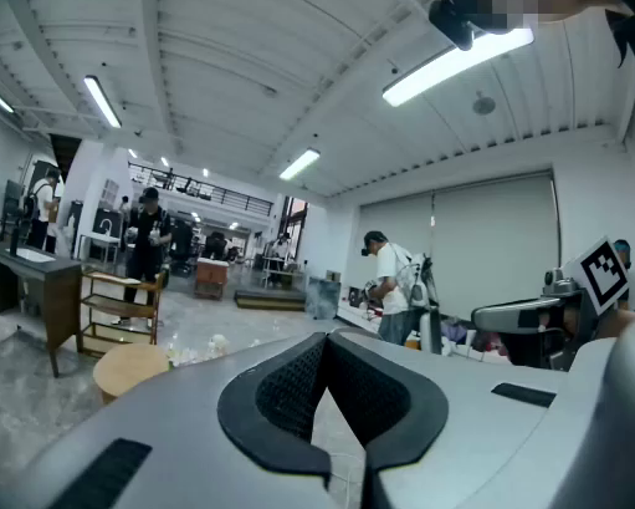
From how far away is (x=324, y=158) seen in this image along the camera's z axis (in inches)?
113.26

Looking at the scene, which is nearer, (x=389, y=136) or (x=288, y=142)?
(x=389, y=136)

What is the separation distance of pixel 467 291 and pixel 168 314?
407.3 centimetres

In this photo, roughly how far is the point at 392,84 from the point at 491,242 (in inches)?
86.00

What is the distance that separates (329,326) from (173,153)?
4.461m

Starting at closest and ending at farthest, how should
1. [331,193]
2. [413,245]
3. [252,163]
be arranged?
[413,245]
[252,163]
[331,193]

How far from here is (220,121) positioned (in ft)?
7.077

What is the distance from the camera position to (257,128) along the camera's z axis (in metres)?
2.300

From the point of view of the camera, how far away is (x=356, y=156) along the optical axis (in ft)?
8.736

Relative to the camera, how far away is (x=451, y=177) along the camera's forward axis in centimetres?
211.6

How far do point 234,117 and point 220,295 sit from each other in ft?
10.483

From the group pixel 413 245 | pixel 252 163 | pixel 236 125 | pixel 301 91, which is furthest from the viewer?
pixel 252 163

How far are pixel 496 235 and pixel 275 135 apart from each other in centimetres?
334.2

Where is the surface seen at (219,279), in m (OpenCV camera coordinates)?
(-1.894, 0.499, 3.407)

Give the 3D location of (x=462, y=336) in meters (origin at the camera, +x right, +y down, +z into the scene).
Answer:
(1.736, 1.021, 1.843)

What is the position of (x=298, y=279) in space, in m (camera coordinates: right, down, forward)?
(-0.518, 0.696, 5.208)

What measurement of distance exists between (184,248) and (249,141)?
2.748 m

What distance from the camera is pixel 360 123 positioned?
6.341 ft

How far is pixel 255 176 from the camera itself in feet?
12.525

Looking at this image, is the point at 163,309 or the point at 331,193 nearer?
the point at 163,309

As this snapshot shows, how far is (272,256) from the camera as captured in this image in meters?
4.644

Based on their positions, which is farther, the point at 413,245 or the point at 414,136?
the point at 413,245

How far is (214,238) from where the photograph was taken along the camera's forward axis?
403.2 centimetres
